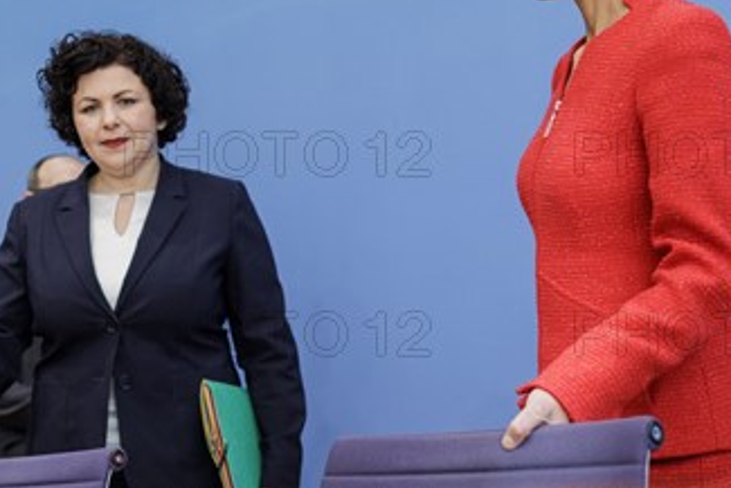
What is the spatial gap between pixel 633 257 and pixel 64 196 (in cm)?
133

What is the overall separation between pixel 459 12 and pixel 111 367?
62.0 inches

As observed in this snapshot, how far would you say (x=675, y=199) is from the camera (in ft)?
5.32

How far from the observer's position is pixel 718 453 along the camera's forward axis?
63.5 inches

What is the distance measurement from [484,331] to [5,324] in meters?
1.39

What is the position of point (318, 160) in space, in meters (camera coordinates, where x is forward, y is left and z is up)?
(4.17, 0.12, 0.21)

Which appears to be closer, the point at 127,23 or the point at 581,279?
the point at 581,279

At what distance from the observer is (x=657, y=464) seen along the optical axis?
1.63 m

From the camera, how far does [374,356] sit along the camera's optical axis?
4.01 meters

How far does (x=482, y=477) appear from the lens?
1.57 meters

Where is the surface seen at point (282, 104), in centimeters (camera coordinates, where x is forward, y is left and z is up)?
(426, 21, 35)

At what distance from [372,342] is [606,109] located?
2.34 m

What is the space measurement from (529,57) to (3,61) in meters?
2.14

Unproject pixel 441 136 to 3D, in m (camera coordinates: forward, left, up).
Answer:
(3.89, -0.18, 0.25)

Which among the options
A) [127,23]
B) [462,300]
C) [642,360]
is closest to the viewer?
[642,360]

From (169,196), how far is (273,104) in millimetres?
1556

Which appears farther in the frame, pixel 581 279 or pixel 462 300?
pixel 462 300

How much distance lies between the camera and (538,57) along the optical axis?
12.2 feet

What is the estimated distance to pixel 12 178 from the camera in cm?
516

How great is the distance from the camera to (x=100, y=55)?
291 centimetres

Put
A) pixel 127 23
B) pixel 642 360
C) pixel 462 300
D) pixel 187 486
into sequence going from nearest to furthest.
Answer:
pixel 642 360 < pixel 187 486 < pixel 462 300 < pixel 127 23

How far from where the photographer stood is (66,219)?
2.74 metres
